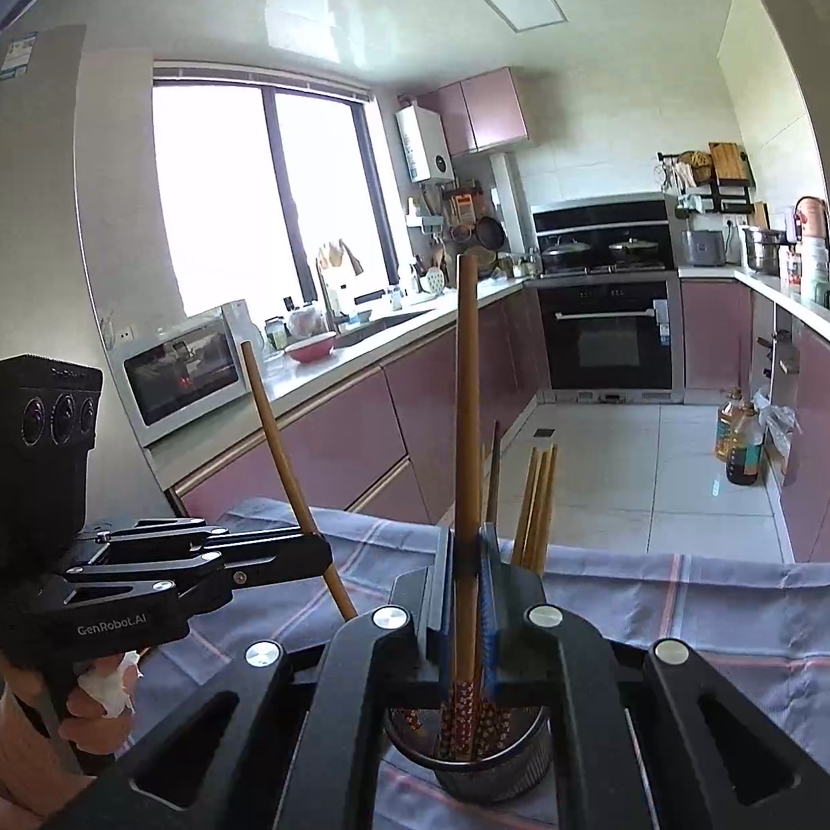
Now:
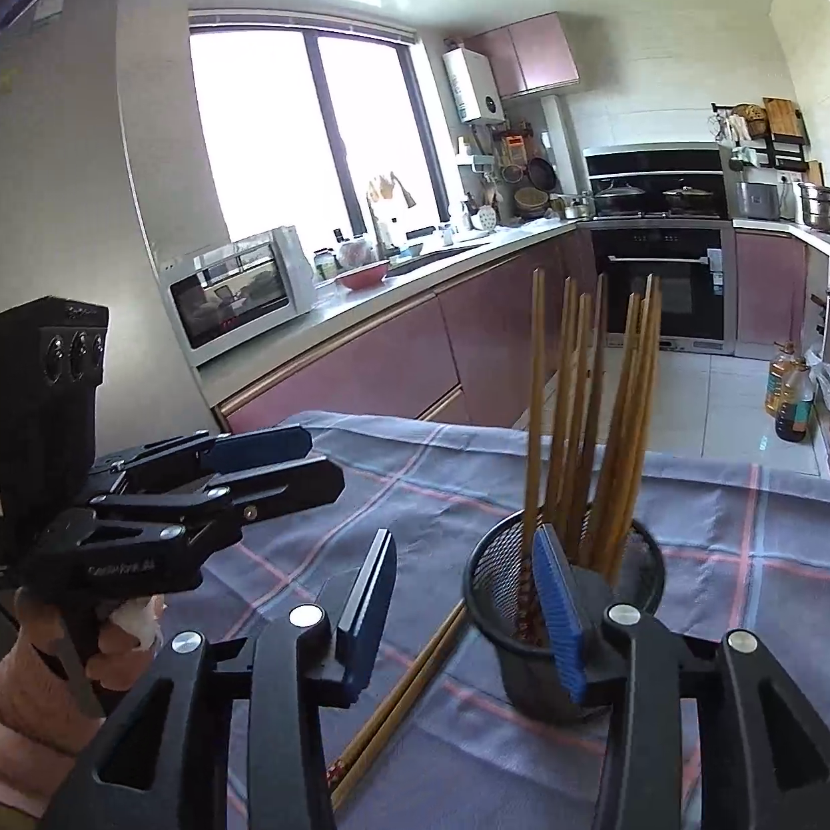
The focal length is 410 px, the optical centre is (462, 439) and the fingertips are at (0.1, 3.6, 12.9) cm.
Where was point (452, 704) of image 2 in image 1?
[391, 787]
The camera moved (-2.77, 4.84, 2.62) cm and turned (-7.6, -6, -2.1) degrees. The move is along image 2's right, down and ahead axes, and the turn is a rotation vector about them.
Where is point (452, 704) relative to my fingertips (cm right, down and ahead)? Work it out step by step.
In image 1: (391, 787)
Lens distortion: too large to triangulate
Depth by eye ≈ 20.9 cm
Right of the camera ≈ -0.6 cm
Down from the camera ≈ 15.9 cm
From the fingertips = (right, down, depth) - fingertips = (-0.6, 15.9, 20.9) - (0.1, 3.6, 12.9) = (-0.7, 12.3, 8.0) cm
If I closed now, would that point be between the fingertips? no
